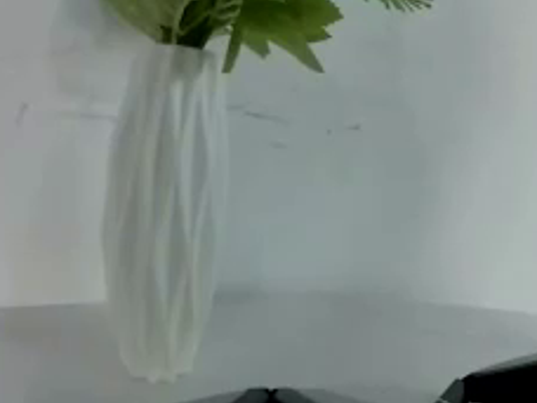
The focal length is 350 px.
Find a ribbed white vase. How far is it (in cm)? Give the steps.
Location: (163, 222)
Endpoints: (105, 207), (222, 219)
Apparent size = sqrt((222 - 105)**2 + (219 - 207)**2) = 118 px
Physical size ~ 6.4 cm
Distance from the camera = focal length * physical size / apparent size = 350 * 6.4 / 118 = 19.0 cm
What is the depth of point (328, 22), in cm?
14.0
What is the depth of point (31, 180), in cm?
23.7
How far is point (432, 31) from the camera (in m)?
0.35
